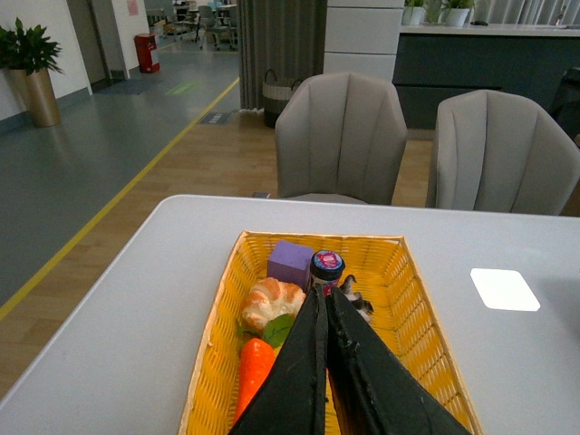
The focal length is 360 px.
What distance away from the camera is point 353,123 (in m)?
1.193

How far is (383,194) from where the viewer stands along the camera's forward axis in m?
1.258

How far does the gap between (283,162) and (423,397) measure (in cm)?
122.2

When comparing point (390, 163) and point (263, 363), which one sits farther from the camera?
point (390, 163)

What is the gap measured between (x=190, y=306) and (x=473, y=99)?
101.4 cm

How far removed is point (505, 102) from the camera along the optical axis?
42.43 inches

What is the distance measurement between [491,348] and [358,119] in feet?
2.800

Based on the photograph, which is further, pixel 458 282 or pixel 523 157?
pixel 523 157

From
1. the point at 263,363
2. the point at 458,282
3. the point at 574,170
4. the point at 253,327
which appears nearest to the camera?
the point at 263,363

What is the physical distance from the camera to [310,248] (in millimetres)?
565

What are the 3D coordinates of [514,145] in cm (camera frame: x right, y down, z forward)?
(69.2, -23.7, 110.2)

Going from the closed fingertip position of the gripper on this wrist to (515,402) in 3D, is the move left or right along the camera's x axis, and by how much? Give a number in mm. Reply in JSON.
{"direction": "right", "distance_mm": 262}

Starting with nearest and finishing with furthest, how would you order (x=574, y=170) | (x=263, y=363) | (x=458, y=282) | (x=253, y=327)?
1. (x=263, y=363)
2. (x=253, y=327)
3. (x=458, y=282)
4. (x=574, y=170)

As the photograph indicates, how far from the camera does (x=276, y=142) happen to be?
1.222m

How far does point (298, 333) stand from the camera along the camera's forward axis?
0.078 meters

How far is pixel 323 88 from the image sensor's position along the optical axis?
3.813ft

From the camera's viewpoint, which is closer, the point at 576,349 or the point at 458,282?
the point at 576,349

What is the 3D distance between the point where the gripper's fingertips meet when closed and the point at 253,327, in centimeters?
39.6

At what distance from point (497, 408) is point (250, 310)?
0.321 meters

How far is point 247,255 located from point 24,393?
13.33 inches

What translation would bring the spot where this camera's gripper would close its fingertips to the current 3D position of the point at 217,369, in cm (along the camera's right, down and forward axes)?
(-9.1, 14.7, 31.2)

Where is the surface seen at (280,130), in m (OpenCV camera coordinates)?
(-0.029, -0.301, 1.189)

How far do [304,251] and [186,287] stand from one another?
211 mm

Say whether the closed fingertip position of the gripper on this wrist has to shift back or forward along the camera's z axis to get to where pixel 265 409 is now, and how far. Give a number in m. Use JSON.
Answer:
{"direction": "back", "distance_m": 0.042}

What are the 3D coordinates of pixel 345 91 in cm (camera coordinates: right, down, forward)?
(18.4, -42.5, 117.5)

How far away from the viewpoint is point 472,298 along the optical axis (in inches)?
22.93

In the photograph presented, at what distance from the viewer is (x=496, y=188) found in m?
1.170
